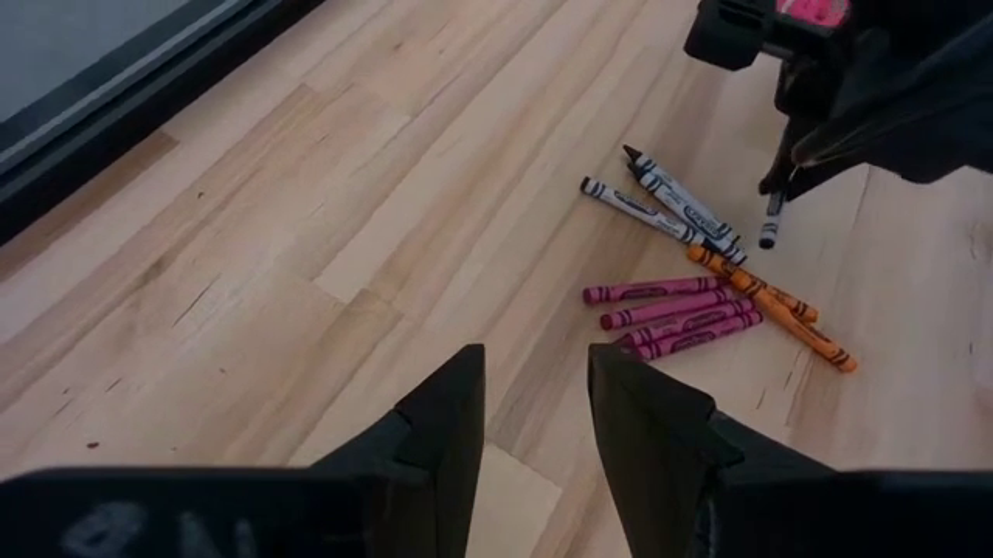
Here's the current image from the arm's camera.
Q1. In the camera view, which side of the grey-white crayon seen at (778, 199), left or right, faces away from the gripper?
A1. right

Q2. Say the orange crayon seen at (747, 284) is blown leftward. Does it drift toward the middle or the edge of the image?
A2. the middle

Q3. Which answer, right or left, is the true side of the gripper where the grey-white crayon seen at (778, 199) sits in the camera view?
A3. right

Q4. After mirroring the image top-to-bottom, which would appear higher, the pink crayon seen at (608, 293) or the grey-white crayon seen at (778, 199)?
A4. the pink crayon

